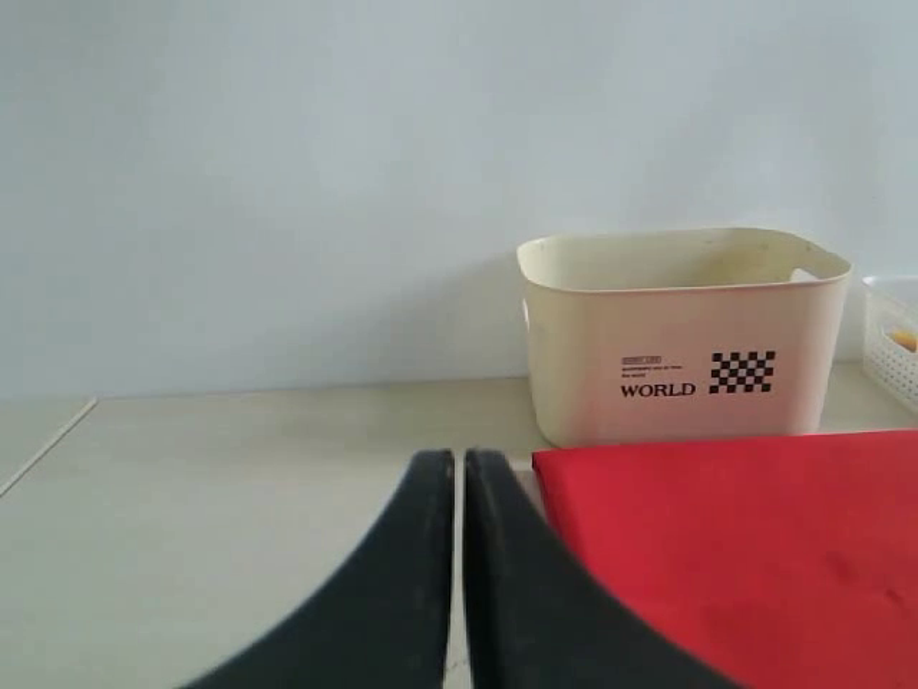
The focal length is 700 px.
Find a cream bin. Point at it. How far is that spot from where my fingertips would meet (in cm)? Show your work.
Where the fingertips would meet: pixel (465, 502), depth ~ 12.0 cm
Cream bin: pixel (682, 338), depth ~ 53.0 cm
Forward = object depth - fingertip depth = 53.0 - 12.0 = 41.0 cm
Right of the fingertips ~ 16.8 cm
Down from the fingertips ~ -1.4 cm
Total distance = sqrt(forward**2 + right**2 + down**2) = sqrt(41.0**2 + 16.8**2 + (-1.4)**2) = 44.3 cm
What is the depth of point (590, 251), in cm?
68.3
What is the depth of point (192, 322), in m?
0.687
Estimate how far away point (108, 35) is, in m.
0.587
